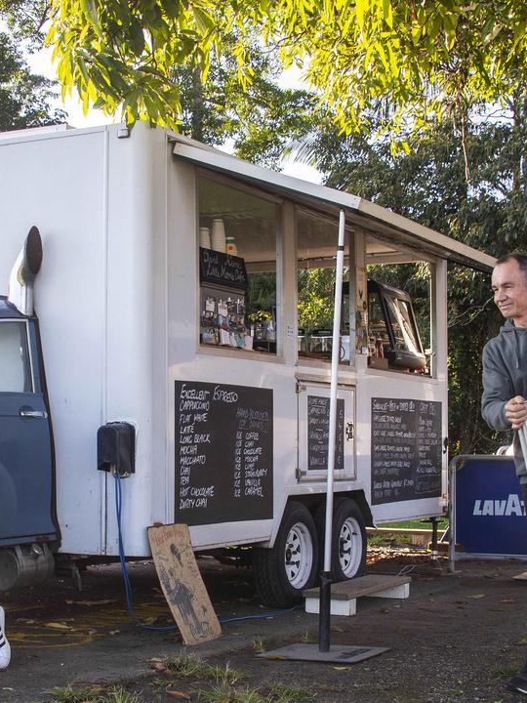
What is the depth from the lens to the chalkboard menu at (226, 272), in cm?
743.0
